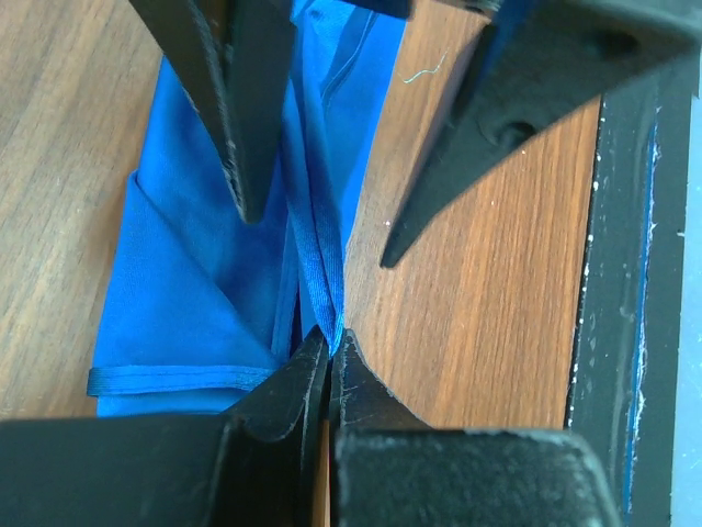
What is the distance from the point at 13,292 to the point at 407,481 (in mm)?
170

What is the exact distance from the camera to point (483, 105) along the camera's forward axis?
3.26 inches

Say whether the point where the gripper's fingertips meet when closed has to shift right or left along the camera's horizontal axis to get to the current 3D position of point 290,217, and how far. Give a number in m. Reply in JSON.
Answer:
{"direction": "left", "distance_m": 0.019}

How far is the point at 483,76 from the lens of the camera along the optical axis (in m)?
0.076

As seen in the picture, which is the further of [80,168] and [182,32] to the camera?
[80,168]

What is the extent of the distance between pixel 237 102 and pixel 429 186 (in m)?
0.054

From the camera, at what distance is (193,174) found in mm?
174

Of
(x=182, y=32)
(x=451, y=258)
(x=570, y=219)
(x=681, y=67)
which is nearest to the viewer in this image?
(x=182, y=32)

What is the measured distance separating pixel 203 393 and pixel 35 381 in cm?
5.7

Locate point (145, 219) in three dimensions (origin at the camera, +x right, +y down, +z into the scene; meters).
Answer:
(-0.080, -0.018, 0.161)

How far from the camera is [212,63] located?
98 mm

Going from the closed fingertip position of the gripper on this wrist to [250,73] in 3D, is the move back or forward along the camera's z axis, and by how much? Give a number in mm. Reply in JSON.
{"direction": "back", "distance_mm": 38}

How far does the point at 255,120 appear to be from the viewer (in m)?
0.124

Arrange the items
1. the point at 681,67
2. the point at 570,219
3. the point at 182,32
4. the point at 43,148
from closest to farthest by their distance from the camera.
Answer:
the point at 182,32
the point at 43,148
the point at 570,219
the point at 681,67

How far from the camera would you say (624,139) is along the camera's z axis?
0.334m

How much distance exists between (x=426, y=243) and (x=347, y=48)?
105 mm

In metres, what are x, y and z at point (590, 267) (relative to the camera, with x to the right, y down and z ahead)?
(0.162, 0.000, 0.296)

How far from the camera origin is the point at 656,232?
33.4 centimetres

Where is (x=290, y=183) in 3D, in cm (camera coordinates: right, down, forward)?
(-2.7, -3.3, 17.0)

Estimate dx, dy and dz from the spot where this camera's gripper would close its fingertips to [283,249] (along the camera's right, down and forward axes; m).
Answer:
(-0.023, -0.032, 0.032)

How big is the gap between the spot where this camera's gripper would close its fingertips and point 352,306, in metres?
0.060

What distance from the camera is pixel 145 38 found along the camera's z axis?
0.178m

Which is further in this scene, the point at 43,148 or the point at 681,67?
the point at 681,67

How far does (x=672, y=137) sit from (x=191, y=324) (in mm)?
414

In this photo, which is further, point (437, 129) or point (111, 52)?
point (111, 52)

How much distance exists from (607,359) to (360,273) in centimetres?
19.5

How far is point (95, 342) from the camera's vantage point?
0.149 meters
